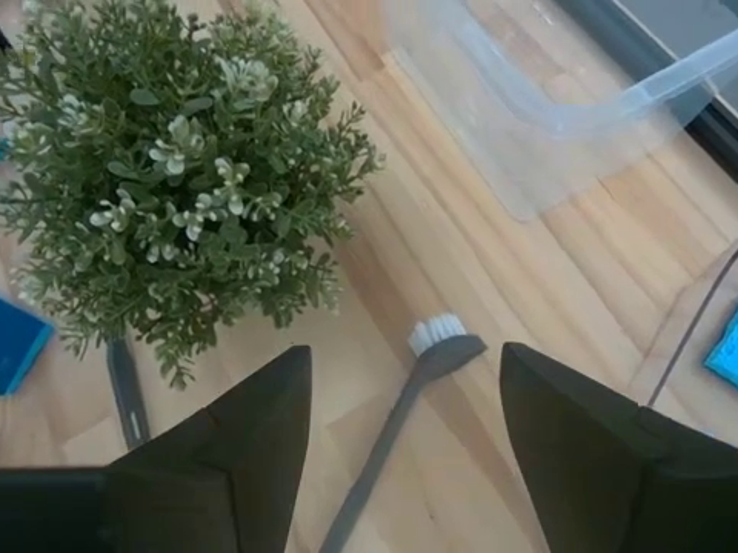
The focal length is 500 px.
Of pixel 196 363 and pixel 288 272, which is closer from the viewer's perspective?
pixel 288 272

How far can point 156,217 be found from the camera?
0.199 metres

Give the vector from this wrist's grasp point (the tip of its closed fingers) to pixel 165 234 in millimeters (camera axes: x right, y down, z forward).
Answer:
(-96, -37, 102)

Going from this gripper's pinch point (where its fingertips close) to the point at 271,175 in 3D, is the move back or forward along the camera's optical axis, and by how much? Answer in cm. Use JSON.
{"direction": "forward", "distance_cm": 12.7}

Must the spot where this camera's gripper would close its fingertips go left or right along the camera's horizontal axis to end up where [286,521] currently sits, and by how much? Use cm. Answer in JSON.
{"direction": "left", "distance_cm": 2.3}

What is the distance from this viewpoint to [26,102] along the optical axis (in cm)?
20.4

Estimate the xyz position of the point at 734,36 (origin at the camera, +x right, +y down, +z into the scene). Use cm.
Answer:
(16.7, -11.0, 22.8)

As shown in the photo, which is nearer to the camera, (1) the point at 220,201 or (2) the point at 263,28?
(1) the point at 220,201

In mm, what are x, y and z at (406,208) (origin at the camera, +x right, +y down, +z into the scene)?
(29, -53, 386)

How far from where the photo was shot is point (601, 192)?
0.371 m

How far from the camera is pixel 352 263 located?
0.377m

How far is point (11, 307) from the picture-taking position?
38.8cm

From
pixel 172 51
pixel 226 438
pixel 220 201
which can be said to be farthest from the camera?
pixel 172 51

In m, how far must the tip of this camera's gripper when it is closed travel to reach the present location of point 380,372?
0.244

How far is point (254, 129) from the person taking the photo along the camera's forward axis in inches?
8.79

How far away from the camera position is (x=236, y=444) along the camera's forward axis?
0.062 metres

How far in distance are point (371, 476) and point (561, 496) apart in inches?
10.28

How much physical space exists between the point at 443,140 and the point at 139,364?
11.55 inches

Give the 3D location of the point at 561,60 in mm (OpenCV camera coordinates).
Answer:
(159, -178, 411)

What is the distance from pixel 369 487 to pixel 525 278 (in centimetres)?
17.9

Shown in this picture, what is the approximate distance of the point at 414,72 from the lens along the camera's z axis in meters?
0.427

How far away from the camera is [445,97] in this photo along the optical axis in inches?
16.27

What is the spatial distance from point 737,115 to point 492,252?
0.656ft

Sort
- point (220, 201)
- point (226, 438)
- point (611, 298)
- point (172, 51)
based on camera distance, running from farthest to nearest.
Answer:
point (611, 298)
point (172, 51)
point (220, 201)
point (226, 438)

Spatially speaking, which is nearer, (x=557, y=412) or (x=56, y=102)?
(x=557, y=412)

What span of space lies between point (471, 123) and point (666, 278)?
0.185m

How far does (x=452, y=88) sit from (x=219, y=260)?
11.45 inches
